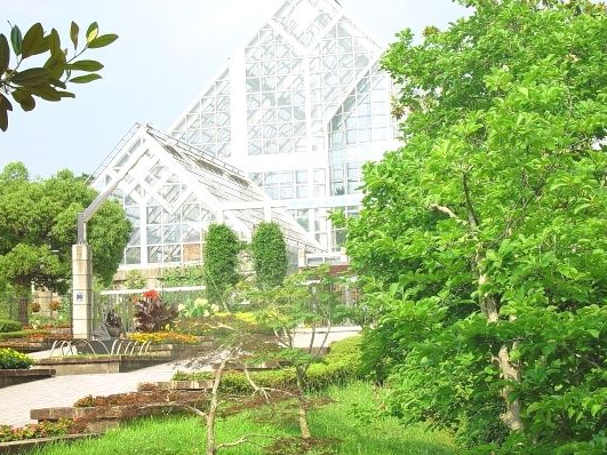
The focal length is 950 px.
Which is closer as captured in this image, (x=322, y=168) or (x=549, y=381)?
(x=549, y=381)

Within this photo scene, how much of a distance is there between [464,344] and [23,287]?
31451 millimetres

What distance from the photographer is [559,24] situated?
33.5 feet

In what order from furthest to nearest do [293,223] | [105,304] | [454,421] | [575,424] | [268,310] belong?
[293,223] → [105,304] → [268,310] → [454,421] → [575,424]

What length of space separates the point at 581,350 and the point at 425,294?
10.6 feet

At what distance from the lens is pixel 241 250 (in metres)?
34.2

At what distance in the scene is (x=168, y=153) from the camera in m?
35.9

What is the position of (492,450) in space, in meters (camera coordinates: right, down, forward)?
(1.25, 1.48, 6.28)

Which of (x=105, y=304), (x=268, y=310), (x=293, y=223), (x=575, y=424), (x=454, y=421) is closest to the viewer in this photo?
(x=575, y=424)

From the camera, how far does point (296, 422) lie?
11556 millimetres

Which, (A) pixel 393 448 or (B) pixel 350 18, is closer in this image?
(A) pixel 393 448

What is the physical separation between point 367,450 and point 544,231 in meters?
5.67

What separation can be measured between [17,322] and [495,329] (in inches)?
940

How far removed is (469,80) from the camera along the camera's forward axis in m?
10.6

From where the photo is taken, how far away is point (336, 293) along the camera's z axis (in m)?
11.6

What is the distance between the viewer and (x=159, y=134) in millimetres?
36746

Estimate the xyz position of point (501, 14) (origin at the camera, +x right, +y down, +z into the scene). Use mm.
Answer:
(2207, -2379, 10638)

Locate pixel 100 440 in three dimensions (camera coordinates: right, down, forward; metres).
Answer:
(-1.95, 2.05, 9.15)

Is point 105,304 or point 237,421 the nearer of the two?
point 237,421

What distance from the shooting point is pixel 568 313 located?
576 centimetres

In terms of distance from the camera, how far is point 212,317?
957cm

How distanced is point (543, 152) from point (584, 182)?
0.53m

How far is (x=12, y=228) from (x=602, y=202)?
1290 inches
